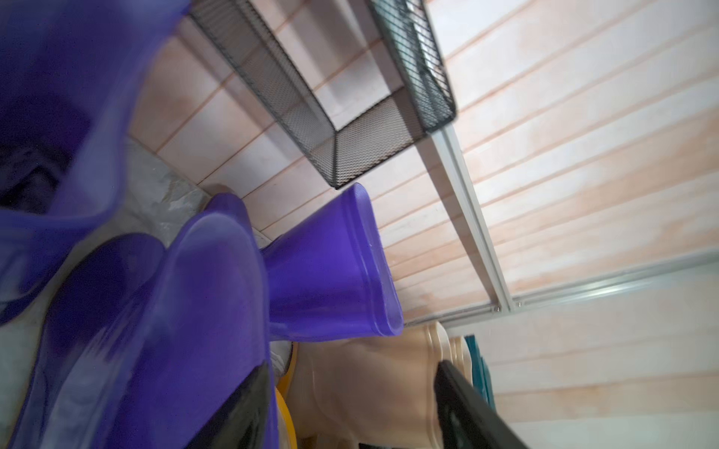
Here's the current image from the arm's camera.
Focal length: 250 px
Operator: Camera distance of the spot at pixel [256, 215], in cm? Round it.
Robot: Approx. 49 cm
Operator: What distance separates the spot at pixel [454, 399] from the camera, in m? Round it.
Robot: Approx. 0.08 m
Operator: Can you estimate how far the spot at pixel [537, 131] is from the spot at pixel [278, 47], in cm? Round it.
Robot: Approx. 39 cm
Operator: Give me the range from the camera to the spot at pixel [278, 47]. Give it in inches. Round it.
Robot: Approx. 11 in
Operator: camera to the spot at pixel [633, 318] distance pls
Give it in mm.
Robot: Approx. 613 mm
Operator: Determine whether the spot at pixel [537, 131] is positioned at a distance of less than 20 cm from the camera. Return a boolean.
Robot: False
